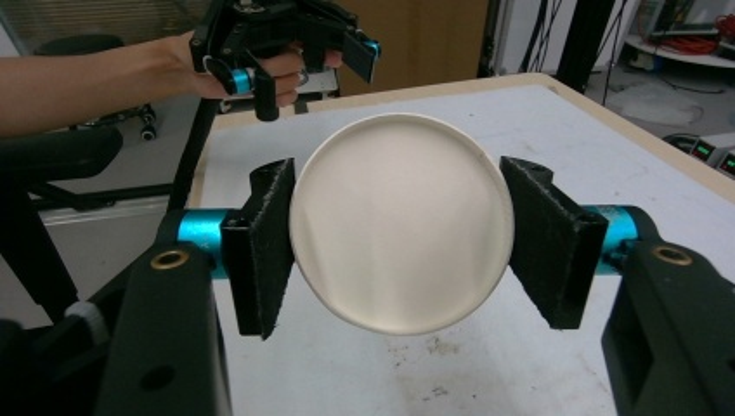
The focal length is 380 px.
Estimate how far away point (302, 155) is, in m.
0.457
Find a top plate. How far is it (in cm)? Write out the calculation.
Pixel: (401, 210)
Opposite edges: (290, 224), (512, 224)
Span in pixels = 512 - 290 = 222 px
Real span ≈ 5.3 cm
Depth = focal length * real span / span in pixels = 380 * 5.3 / 222 = 9.1 cm
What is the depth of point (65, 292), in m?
0.537
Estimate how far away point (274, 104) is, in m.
0.245
